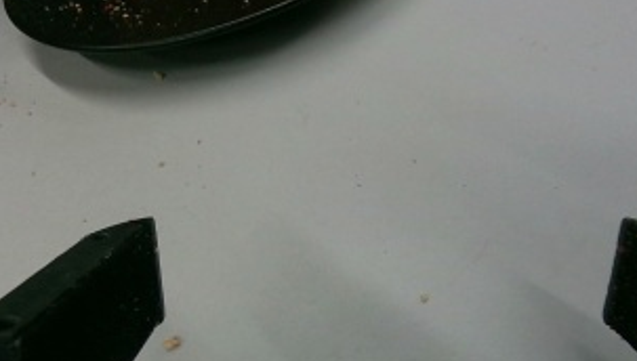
> What distance separates the spot at x=585, y=5 from the camera in centimeters?
~17.5 centimetres
> Tell me which of the spot at x=47, y=53 and the spot at x=310, y=221 is more distant from the lens.
The spot at x=47, y=53
> Say how far the spot at x=91, y=324 is from the spot at x=585, y=5. I need it in centimeters.
~19.7 centimetres
